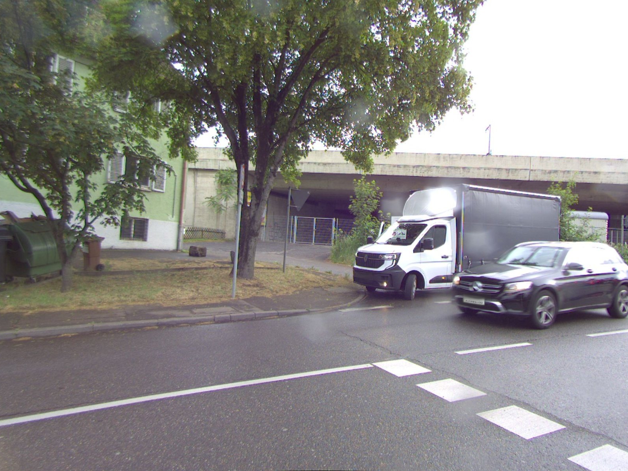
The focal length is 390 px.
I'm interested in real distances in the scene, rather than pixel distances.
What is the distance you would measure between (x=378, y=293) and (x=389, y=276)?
830 millimetres

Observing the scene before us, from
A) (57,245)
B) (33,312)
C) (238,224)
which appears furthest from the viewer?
(238,224)

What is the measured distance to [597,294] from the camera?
8128 millimetres

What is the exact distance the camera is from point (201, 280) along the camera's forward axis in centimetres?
1061

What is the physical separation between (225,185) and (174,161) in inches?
566

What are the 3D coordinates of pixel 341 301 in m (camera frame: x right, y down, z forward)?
(0.69, 1.58, 9.56)

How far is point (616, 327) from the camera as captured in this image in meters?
6.96

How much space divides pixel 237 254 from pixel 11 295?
5.13 m

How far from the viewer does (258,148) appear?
11.0 meters

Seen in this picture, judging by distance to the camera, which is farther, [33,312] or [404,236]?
[404,236]

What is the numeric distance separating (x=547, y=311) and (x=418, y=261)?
380cm

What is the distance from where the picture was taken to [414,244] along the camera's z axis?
10598mm

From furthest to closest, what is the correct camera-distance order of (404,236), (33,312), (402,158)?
(402,158), (404,236), (33,312)

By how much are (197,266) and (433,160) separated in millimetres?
22329

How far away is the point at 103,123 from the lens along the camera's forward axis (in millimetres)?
6974

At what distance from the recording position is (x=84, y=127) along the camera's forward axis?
22.0ft

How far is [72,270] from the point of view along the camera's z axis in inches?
404

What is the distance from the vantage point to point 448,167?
29.2 meters

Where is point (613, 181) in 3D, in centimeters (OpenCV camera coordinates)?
(2240, -384, 2831)

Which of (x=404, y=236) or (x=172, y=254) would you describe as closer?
(x=404, y=236)

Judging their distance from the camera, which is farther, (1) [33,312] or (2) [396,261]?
(2) [396,261]

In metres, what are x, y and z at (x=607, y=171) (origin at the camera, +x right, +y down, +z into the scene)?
(21.13, -4.42, 27.30)

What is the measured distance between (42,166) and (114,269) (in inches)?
122
